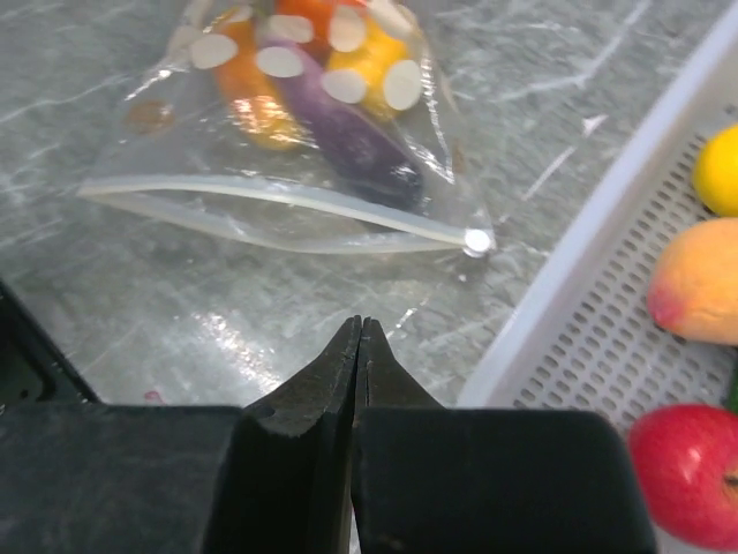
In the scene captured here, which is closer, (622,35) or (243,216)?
(243,216)

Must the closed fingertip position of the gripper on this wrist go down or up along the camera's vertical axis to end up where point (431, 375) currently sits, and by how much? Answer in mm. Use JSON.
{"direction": "down", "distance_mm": 54}

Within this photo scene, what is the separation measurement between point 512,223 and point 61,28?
425 mm

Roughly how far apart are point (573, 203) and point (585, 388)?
0.137 metres

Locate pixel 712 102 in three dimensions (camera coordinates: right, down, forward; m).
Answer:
(0.242, -0.124, 0.324)

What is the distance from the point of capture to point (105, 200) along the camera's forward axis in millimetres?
271

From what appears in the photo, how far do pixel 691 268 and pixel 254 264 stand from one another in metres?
0.298

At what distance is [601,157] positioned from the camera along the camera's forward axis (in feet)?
1.146

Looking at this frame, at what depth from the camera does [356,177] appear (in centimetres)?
28.3

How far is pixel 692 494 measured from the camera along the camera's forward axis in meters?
0.236

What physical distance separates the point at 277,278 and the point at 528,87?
252mm

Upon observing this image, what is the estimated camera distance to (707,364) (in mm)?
313

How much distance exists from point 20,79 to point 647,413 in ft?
1.816

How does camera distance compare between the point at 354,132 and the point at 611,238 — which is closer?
the point at 354,132

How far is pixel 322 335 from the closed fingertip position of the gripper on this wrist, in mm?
191

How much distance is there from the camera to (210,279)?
13.67 inches

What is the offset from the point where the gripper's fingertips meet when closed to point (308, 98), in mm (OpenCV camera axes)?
(-37, -126, 127)

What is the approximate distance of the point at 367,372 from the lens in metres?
0.098

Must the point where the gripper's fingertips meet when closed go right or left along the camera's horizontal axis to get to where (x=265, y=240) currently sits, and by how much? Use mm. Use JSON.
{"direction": "left", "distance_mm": 71}

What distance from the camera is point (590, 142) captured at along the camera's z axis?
35.2cm

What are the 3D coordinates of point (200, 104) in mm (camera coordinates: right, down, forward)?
(-109, -104, 276)

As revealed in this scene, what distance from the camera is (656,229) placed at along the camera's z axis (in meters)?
0.332

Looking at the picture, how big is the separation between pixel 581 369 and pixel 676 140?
19.1 centimetres

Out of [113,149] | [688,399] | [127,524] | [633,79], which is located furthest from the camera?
[633,79]

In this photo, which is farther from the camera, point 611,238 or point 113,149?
point 611,238

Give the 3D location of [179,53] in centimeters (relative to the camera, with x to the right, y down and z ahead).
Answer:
(-12.6, -14.1, 28.6)

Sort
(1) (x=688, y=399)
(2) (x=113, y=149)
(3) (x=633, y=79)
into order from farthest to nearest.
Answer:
1. (3) (x=633, y=79)
2. (1) (x=688, y=399)
3. (2) (x=113, y=149)
